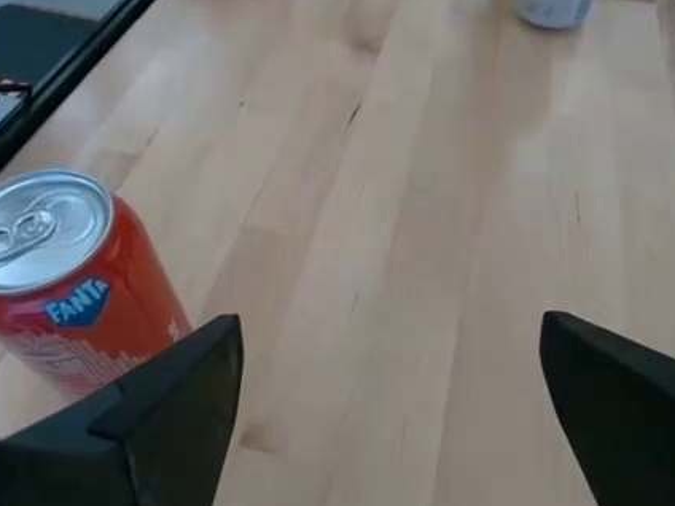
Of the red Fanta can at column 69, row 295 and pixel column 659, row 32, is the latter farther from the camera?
yes
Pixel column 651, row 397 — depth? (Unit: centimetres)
7.5
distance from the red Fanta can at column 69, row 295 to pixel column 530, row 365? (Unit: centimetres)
22.0
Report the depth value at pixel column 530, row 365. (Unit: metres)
0.272
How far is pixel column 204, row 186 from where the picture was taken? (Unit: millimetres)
354
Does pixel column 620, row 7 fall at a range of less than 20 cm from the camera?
no
